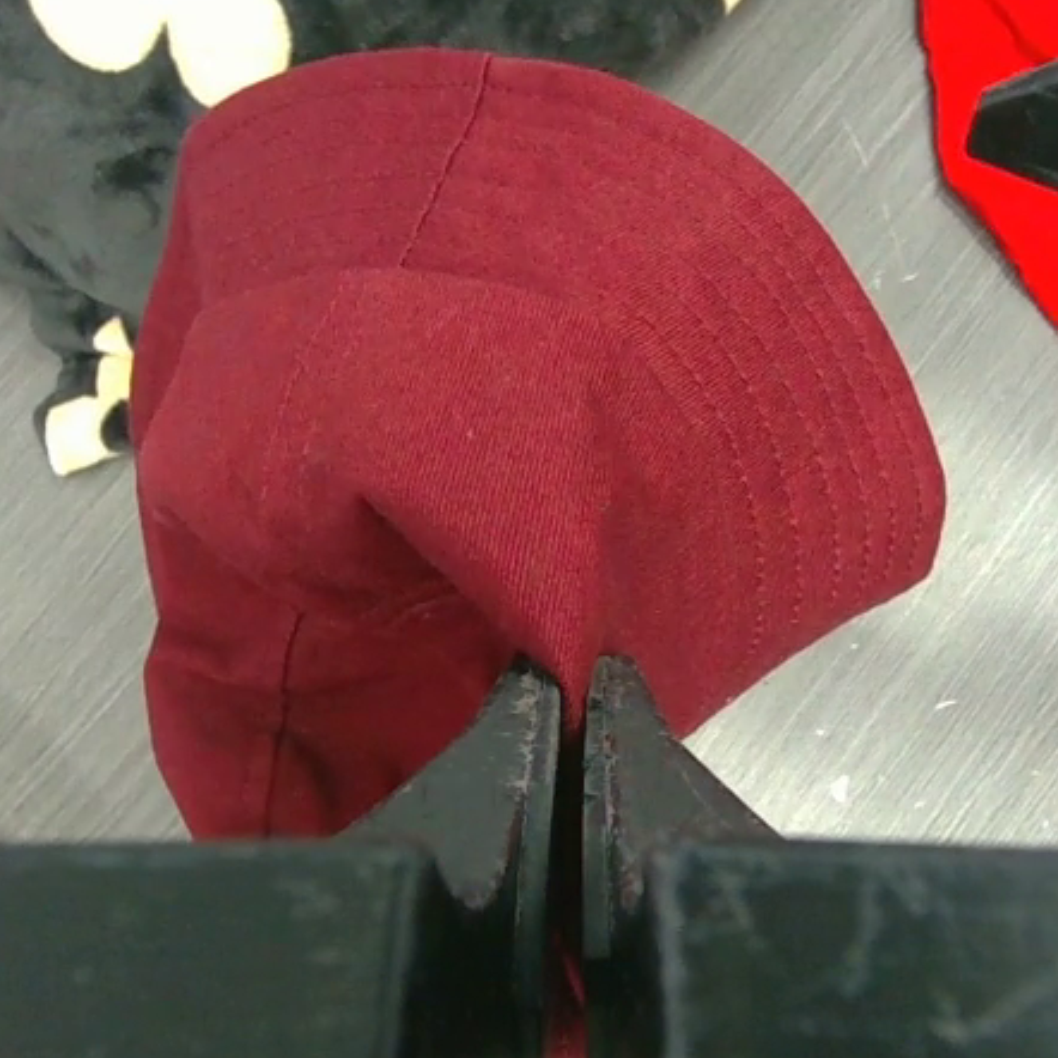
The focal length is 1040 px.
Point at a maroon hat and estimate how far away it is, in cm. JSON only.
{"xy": [525, 422], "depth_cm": 13.8}
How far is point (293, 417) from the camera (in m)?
0.137
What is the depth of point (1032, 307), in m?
0.537
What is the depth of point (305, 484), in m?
0.134
